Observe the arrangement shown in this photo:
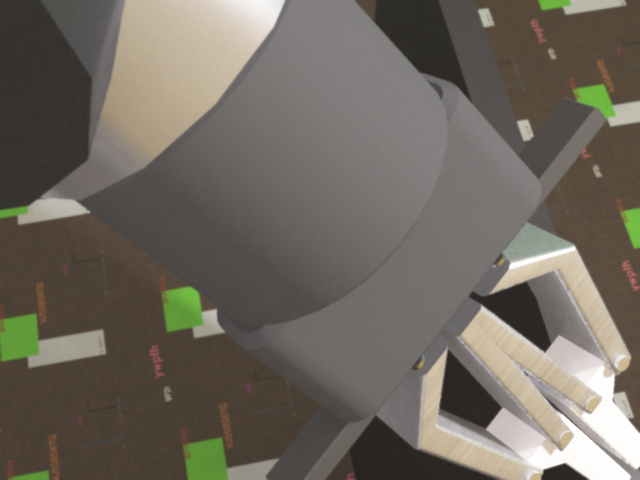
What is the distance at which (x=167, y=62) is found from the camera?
0.600 feet

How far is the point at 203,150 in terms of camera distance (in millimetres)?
198

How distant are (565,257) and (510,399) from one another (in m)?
0.044

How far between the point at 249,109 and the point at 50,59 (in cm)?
5.3

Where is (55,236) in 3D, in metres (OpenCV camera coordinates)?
(-0.443, -0.006, 1.755)

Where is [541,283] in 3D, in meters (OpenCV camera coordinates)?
(0.064, 0.013, 0.303)

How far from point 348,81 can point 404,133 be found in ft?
0.062

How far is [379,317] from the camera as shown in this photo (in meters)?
0.256

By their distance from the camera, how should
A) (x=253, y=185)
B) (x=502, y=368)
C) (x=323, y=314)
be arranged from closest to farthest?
(x=253, y=185) → (x=323, y=314) → (x=502, y=368)

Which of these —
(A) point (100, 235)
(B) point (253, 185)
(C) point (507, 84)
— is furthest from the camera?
(C) point (507, 84)

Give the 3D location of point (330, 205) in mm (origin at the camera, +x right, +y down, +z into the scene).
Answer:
(2, -7, 213)

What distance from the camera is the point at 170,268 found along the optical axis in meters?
0.232

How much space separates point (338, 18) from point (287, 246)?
0.047 meters

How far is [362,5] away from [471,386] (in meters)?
1.427

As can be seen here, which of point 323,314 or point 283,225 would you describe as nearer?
point 283,225

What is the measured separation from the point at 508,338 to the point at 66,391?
1.429 m

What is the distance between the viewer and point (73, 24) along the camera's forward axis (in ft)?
0.485

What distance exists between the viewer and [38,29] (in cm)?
14.5

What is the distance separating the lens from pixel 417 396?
278 millimetres

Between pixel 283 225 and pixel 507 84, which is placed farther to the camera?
pixel 507 84

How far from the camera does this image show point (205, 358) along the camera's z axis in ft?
5.423

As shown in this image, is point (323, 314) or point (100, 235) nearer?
point (323, 314)

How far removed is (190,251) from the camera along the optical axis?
0.218 metres
